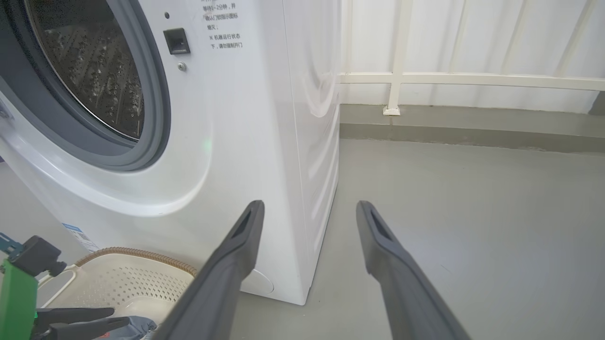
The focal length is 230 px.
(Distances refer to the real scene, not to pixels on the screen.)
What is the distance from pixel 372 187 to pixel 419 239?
21.5cm

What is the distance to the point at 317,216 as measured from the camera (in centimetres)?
44.7

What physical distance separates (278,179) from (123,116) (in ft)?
1.309

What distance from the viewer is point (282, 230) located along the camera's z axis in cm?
29.8

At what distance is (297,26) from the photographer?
23.4 cm

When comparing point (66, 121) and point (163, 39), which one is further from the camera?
point (66, 121)

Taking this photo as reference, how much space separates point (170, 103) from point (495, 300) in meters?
0.619

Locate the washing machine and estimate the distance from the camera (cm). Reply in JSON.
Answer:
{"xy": [264, 118], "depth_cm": 21.2}

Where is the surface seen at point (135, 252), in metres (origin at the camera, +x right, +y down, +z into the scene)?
(-0.302, 0.153, 0.427)

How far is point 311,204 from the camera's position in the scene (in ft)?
1.259

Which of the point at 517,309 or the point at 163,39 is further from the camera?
the point at 517,309

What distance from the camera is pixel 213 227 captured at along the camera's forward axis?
343 millimetres

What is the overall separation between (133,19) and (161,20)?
30 millimetres

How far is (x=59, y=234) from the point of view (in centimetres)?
66.0

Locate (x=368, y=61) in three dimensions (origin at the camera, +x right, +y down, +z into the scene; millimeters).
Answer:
(286, -450, 964)

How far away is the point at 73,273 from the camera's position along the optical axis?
399mm

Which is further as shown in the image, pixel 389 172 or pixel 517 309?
pixel 389 172

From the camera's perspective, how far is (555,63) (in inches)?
30.42
